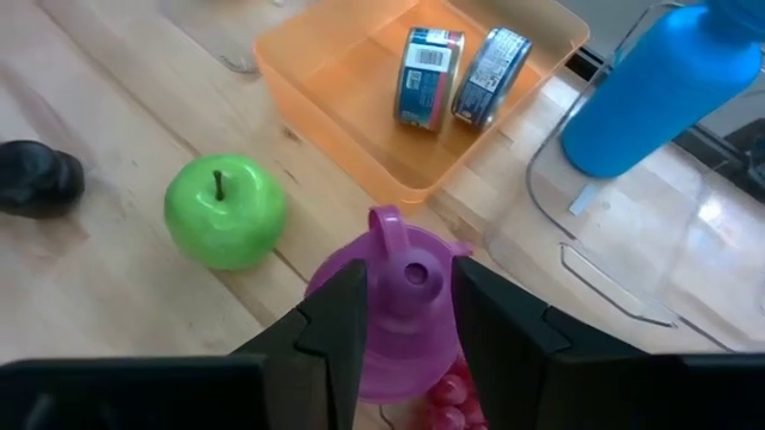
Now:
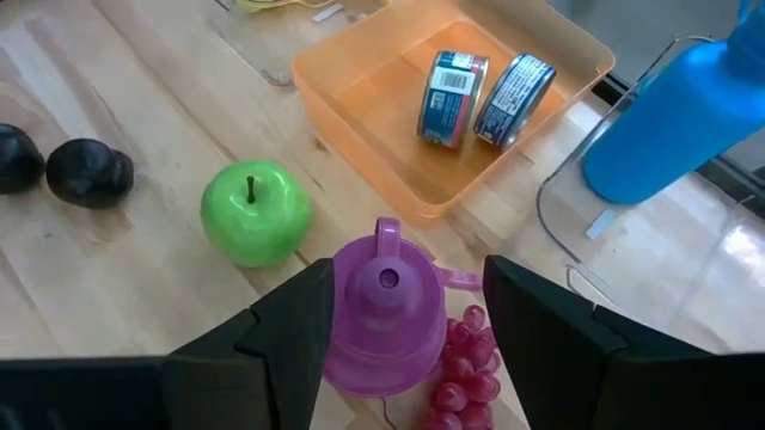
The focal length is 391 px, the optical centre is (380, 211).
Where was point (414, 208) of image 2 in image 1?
[396, 195]
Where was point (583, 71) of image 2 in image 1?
[557, 44]
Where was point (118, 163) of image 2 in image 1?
[65, 165]
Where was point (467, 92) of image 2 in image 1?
[445, 69]
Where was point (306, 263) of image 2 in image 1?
[285, 261]
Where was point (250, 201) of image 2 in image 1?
[219, 198]
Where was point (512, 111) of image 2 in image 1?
[491, 88]
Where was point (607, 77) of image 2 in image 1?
[581, 50]
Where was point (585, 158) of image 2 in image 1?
[563, 133]
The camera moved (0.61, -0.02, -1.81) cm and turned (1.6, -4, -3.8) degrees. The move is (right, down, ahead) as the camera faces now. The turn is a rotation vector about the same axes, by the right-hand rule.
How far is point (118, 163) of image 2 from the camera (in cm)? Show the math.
Match in image 1: (65, 165)
Lens distortion: small
With the camera's turn undone = (65, 165) rotated by (-1.6, 4, 3.8) degrees = (112, 159)
Parallax in x = 112 - 118 = -6 px, too small to triangulate
Depth by eye ≈ 31.5 cm
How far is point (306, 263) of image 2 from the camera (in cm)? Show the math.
Match in image 1: (285, 261)
Lens distortion: small
With the camera's turn undone = (285, 261) rotated by (-1.6, 4, 3.8) degrees = (310, 266)
Parallax in x = 310 - 306 = 4 px, too small to triangulate
Depth by eye ≈ 32.8 cm
